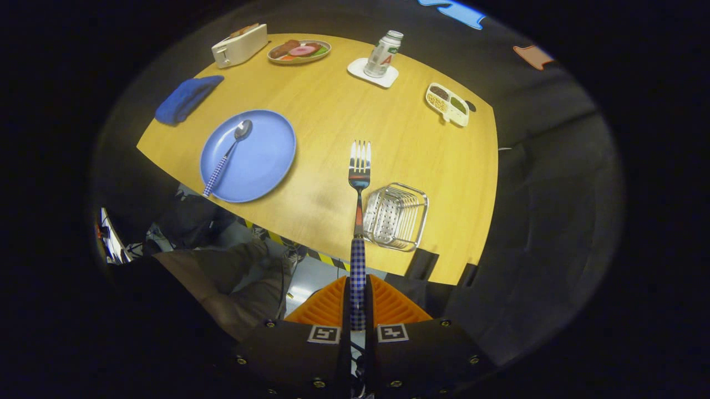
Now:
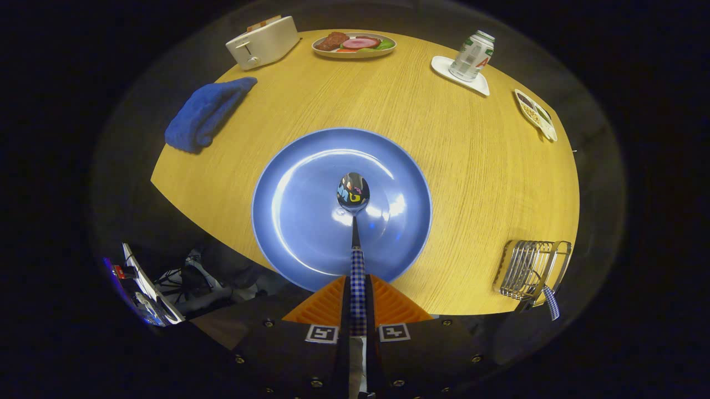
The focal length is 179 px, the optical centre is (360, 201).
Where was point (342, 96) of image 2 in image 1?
[267, 93]
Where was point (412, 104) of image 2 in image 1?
[308, 97]
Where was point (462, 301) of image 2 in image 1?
[318, 235]
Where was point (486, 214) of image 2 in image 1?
[339, 168]
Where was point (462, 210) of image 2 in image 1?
[317, 163]
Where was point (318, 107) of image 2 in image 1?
[251, 100]
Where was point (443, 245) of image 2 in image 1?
[298, 184]
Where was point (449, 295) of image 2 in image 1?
[303, 225]
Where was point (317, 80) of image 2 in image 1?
[258, 81]
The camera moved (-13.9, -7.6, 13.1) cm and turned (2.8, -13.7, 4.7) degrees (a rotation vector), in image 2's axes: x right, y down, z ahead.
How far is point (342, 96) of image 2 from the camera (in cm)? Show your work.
Same point in image 1: (267, 93)
Lens distortion: too large to triangulate
Estimated depth ≈ 23.7 cm
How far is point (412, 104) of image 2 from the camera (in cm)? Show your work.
Same point in image 1: (308, 97)
Lens distortion: too large to triangulate
Estimated depth ≈ 23.4 cm
